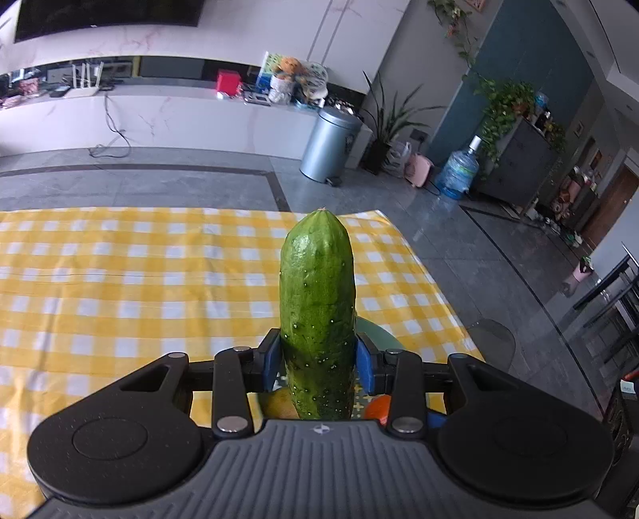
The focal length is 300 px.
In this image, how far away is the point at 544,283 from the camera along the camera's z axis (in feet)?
6.33

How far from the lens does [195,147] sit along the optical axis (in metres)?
1.46

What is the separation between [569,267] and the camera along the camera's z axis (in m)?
2.63

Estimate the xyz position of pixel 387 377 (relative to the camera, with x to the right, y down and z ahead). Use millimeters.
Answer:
(23, 39, 97)

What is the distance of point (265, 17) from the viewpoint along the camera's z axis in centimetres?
121.4

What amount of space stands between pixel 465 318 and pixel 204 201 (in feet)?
4.14

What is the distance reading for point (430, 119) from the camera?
2103mm

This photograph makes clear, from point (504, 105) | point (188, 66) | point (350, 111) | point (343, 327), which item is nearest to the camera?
point (343, 327)

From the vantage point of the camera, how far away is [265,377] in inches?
3.88

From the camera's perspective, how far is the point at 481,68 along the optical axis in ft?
5.70

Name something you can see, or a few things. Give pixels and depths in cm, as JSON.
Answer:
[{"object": "yellow checked cloth", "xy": [139, 280], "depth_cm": 36.3}, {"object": "cucumber", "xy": [317, 308], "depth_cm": 11.4}]

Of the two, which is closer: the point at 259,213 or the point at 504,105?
the point at 259,213

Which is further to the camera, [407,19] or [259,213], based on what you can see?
[407,19]

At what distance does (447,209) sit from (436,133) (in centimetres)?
70.6

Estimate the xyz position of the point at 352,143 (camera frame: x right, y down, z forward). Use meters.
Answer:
(0.167, -0.669, 1.520)

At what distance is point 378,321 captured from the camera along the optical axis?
46.6 centimetres

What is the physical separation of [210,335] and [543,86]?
11.254ft

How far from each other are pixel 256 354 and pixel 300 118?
5.575ft
